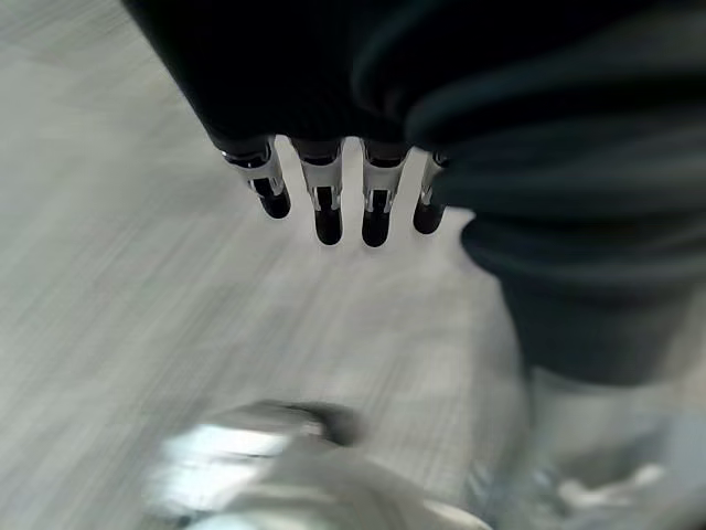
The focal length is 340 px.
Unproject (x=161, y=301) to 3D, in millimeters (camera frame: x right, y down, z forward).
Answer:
(-327, 27, 568)

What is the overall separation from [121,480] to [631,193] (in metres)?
0.66

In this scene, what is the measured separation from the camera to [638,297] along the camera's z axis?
7.7cm

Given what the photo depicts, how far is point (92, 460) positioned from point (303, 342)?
342 mm

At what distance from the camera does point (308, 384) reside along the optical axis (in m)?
0.55

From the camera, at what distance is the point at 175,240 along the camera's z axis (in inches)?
23.56

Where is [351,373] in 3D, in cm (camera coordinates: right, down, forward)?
(-1.6, 14.5, 56.6)

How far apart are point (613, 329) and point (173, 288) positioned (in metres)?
0.61

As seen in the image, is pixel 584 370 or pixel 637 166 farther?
pixel 584 370

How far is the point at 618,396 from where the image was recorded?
230mm

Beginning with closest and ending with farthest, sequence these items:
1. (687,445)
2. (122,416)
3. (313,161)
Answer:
(313,161), (687,445), (122,416)

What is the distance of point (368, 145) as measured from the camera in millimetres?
99

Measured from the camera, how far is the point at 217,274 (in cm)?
59.0

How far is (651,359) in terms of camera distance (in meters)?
0.12

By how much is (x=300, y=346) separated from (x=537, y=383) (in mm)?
393

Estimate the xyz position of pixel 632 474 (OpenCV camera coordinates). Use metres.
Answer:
(0.192, 0.134, 0.245)

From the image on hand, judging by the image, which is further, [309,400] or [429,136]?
[309,400]

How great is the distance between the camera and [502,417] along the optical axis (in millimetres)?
570

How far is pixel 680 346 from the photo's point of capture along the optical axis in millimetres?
139

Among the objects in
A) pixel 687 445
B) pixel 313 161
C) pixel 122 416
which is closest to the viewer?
pixel 313 161

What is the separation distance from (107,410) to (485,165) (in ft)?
2.10

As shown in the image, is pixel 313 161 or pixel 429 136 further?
pixel 313 161

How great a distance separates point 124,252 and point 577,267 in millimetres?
680
